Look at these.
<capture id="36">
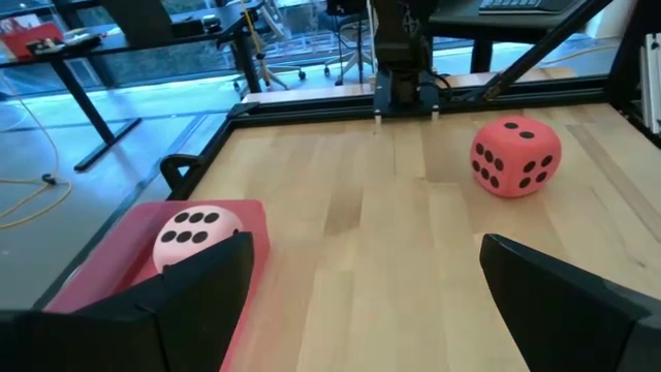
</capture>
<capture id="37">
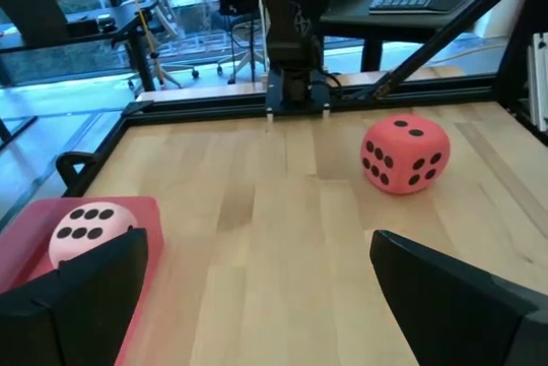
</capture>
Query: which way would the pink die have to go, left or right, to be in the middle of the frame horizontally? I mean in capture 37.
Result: left
